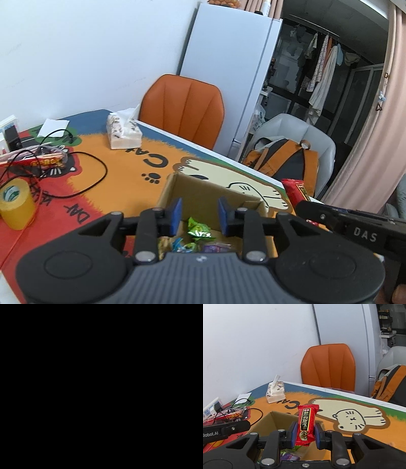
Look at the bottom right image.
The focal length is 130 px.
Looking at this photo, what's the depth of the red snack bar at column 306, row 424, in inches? 5.1 in
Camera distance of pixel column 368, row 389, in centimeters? 107.5 cm
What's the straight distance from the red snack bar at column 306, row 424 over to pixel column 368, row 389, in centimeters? 111.4 cm
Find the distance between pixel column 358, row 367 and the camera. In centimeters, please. 106.1 cm
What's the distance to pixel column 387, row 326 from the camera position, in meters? 2.230 m
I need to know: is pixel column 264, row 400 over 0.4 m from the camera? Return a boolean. true
